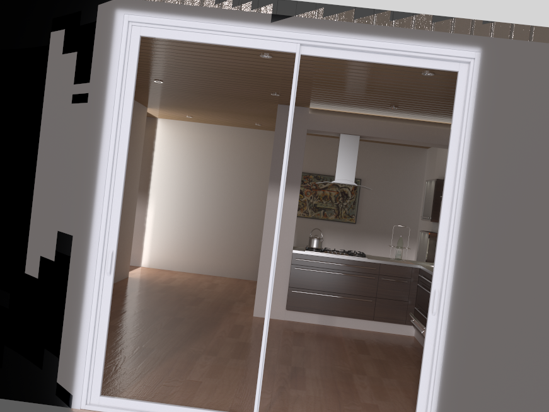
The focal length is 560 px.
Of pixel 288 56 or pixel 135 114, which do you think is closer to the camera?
pixel 288 56

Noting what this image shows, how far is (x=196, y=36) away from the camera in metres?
3.64

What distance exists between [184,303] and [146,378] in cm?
301

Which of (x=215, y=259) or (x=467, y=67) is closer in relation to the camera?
(x=467, y=67)

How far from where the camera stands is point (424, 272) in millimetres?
6632

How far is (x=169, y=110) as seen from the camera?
8.88 metres

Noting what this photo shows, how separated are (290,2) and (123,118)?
1319 millimetres

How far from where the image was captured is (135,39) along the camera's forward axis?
366 centimetres

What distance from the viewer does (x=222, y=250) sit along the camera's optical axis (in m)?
10.1

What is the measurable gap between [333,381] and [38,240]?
270 cm

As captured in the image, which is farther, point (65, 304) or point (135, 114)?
point (135, 114)

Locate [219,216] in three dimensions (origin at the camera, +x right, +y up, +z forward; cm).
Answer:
(-98, -19, 1005)

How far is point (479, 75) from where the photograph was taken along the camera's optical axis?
3.53 meters

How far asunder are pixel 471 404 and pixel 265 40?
269cm

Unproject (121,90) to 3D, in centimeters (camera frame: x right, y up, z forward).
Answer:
(-100, 76, 367)

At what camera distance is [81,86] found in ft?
12.0

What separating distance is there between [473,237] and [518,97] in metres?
0.93

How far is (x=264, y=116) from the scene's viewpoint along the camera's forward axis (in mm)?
8308

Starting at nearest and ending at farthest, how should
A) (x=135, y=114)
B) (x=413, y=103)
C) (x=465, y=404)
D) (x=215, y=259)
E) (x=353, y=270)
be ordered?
(x=465, y=404), (x=413, y=103), (x=353, y=270), (x=135, y=114), (x=215, y=259)

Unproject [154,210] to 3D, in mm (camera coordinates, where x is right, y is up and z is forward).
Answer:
(-2160, -85, 10107)

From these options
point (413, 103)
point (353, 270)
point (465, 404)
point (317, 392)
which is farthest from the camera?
point (353, 270)

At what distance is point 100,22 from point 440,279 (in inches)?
109

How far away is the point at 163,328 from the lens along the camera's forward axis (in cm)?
598
